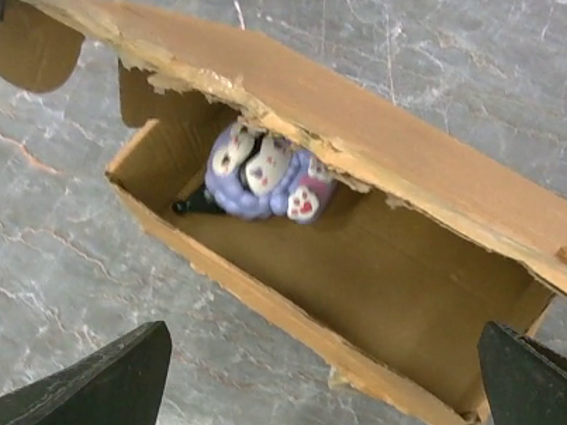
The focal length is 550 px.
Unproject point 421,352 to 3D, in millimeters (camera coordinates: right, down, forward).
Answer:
(61, 62, 237)

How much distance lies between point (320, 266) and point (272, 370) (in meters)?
0.053

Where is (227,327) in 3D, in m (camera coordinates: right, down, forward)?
(-0.026, 0.054, 0.256)

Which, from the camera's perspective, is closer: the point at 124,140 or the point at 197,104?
the point at 197,104

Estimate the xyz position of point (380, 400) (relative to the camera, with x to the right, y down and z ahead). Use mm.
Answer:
(42, 82, 231)

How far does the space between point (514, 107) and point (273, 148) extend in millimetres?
142

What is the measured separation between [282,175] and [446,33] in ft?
0.497

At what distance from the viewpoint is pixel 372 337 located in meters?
0.242

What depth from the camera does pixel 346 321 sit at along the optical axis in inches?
9.69

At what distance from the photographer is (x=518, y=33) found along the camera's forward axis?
1.046 ft

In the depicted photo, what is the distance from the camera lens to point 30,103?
1.083 ft

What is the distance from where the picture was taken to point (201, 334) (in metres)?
0.256

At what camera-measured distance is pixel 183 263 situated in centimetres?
27.4

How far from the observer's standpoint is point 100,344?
0.851 feet

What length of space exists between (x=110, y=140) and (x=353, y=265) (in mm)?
152

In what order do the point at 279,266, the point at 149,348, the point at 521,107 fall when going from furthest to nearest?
1. the point at 521,107
2. the point at 279,266
3. the point at 149,348

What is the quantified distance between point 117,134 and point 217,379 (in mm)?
149

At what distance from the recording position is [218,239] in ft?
0.882

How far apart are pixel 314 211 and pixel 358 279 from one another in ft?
0.128

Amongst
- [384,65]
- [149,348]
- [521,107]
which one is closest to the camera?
[149,348]

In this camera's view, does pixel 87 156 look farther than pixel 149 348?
Yes

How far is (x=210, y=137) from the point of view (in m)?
0.275

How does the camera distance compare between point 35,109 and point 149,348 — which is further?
point 35,109
